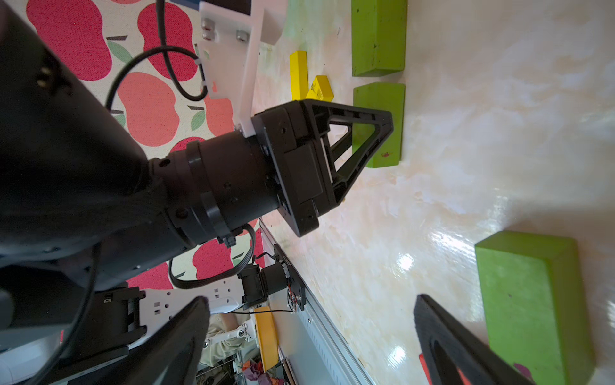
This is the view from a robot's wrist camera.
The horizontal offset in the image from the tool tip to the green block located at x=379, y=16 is 4.8 centimetres right.
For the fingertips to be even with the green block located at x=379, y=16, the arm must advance 12.2 centimetres.
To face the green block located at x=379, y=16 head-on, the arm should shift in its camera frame up.
